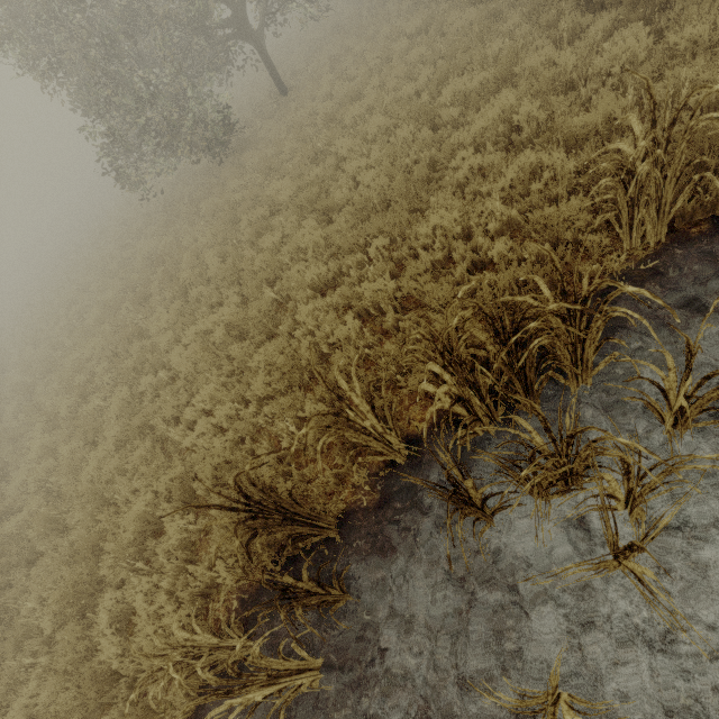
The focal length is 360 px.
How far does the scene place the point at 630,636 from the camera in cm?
269

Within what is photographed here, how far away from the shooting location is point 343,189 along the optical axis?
8.16 meters

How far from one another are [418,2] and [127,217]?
19228mm

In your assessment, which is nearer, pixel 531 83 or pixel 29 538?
pixel 531 83

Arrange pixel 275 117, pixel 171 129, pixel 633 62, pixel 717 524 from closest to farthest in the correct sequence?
1. pixel 717 524
2. pixel 633 62
3. pixel 171 129
4. pixel 275 117

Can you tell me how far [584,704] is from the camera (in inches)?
91.2

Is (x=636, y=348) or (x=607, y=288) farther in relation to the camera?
(x=607, y=288)

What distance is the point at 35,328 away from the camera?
62.6ft

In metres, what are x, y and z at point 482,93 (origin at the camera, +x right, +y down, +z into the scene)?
(2.39, -5.15, 6.97)

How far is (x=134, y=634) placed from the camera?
5.02 m

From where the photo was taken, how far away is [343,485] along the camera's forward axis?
442cm

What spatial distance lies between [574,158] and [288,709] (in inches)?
289

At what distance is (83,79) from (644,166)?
1853 cm

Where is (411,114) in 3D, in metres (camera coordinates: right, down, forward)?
(1.19, -5.58, 8.17)

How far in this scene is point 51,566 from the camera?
6.08 m

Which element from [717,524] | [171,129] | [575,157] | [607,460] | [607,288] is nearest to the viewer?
[717,524]

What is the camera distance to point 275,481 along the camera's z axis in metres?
4.91

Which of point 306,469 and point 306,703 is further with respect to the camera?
point 306,469

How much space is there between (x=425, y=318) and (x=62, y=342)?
15.8 m

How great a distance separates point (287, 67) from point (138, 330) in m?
20.2

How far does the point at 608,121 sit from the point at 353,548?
253 inches

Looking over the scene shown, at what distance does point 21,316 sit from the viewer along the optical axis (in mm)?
25641
